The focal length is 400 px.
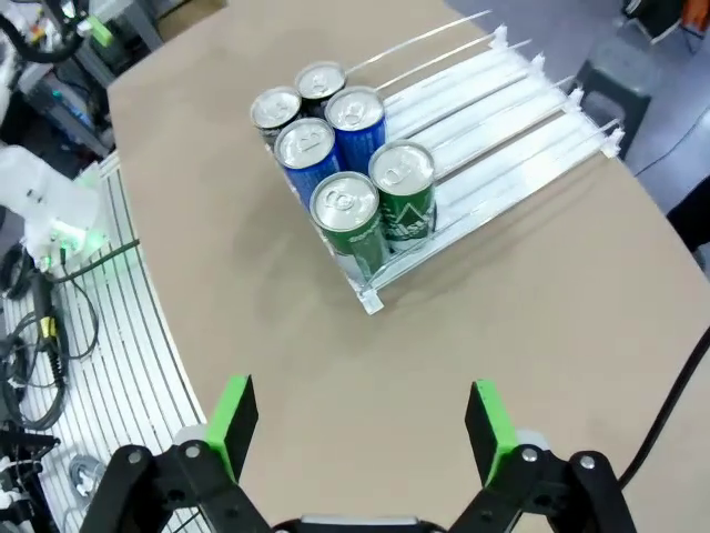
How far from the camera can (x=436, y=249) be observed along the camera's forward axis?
16.55 inches

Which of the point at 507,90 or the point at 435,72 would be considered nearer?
the point at 507,90

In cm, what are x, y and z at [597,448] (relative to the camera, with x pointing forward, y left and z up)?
(33.2, -25.1, -17.8)

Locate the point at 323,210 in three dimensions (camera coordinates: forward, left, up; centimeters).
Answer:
(30.7, 2.3, 5.1)

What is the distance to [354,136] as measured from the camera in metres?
0.329

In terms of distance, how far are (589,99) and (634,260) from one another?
140.9 centimetres

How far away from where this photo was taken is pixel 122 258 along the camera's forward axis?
0.667 meters

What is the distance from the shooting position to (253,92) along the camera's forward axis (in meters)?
0.549

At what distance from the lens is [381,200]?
1.064ft

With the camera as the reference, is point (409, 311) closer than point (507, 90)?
Yes

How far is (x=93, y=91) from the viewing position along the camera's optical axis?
164.4 cm

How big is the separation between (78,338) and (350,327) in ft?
1.886

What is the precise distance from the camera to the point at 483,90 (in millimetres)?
474

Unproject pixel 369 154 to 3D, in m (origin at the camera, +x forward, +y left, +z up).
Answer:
(0.357, -0.015, 0.111)

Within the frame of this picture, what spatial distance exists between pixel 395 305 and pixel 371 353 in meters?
0.056

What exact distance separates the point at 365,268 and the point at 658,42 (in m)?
2.381

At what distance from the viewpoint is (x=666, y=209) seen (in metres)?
1.251

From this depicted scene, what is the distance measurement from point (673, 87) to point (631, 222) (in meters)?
1.853

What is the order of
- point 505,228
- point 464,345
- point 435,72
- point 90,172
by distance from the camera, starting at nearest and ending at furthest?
point 464,345, point 505,228, point 435,72, point 90,172

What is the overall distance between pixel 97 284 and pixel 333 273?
0.522 m

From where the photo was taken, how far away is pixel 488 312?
39.6 centimetres

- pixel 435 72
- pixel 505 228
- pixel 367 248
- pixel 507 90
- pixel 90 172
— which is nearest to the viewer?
pixel 367 248

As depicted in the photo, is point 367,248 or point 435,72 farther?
point 435,72
